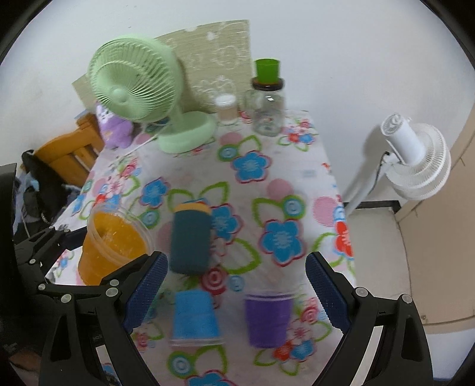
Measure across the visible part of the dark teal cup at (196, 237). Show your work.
Physical size ≈ 6.6 cm
Endpoints: (170, 236), (211, 238)
Size in the image = √((211 − 170)² + (238 − 236)²) = 41 px
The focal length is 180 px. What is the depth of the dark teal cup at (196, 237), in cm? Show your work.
Distance from the camera = focal length × physical size / size in the image = 180 × 6.6 / 41 = 29.0 cm
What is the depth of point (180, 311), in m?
0.210
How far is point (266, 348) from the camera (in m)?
0.211
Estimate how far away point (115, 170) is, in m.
0.450
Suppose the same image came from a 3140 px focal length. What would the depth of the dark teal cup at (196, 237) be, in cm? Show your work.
Distance from the camera = focal length × physical size / size in the image = 3140 × 6.6 / 41 = 505.5 cm
